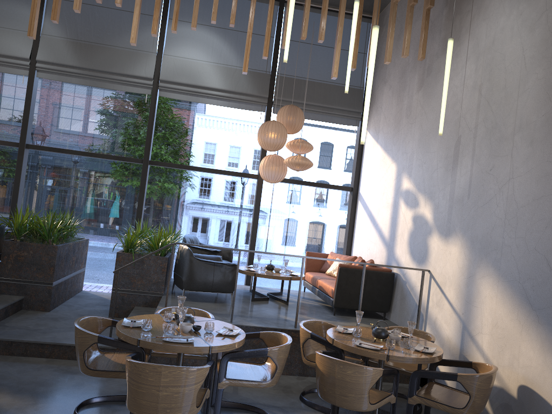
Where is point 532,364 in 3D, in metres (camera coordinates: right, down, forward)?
(2.13, 1.31, 3.97)

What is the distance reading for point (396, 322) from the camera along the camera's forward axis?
6.67 metres

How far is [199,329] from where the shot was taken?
406 cm

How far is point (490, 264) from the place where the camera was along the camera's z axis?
4705 millimetres

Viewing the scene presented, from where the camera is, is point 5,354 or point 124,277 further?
point 124,277

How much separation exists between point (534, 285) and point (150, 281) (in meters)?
4.75

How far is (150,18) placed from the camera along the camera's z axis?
335 inches

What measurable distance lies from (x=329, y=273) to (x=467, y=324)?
3394 mm

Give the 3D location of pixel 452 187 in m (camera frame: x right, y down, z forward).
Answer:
(2.07, -0.22, 5.62)

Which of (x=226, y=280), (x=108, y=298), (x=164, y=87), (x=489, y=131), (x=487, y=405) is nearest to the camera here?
(x=487, y=405)

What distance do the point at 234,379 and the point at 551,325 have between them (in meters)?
2.58

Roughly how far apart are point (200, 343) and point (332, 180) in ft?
76.6

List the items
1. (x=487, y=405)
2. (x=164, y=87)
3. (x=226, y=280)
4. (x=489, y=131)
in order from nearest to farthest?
(x=487, y=405)
(x=489, y=131)
(x=226, y=280)
(x=164, y=87)

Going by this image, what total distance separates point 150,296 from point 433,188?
13.4 ft

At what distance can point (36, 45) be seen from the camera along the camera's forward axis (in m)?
8.20

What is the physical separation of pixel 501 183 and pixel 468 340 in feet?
5.39

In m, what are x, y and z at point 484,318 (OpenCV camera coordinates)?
(2.05, 1.10, 4.68)

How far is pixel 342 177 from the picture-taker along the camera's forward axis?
1052 inches

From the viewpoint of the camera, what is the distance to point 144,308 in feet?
21.5

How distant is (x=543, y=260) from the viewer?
3.99 meters

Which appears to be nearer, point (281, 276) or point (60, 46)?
point (281, 276)

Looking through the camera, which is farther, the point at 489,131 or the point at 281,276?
the point at 281,276

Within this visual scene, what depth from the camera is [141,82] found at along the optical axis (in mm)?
8439
